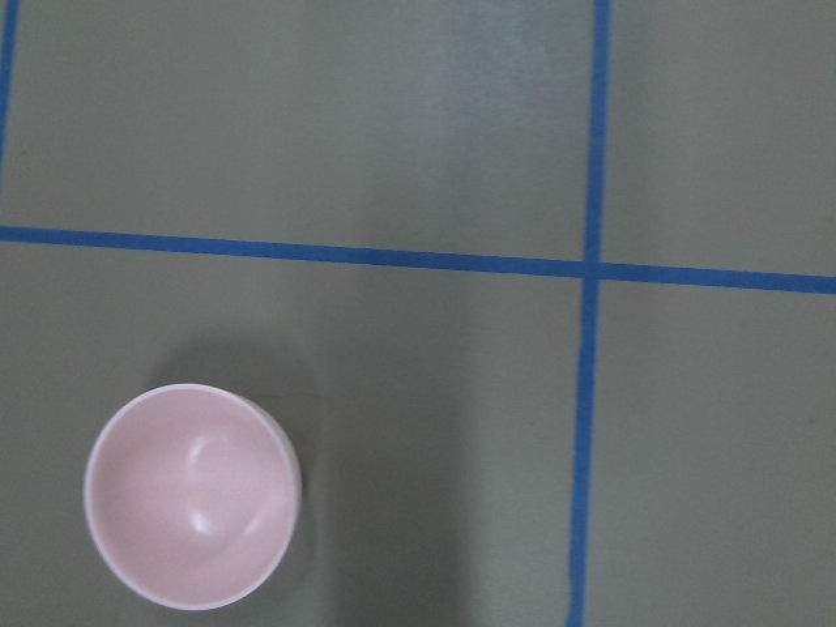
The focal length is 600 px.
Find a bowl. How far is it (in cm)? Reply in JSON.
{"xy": [192, 483], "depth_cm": 36.8}
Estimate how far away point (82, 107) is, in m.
0.398
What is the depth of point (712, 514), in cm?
35.2
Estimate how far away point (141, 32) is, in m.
0.396
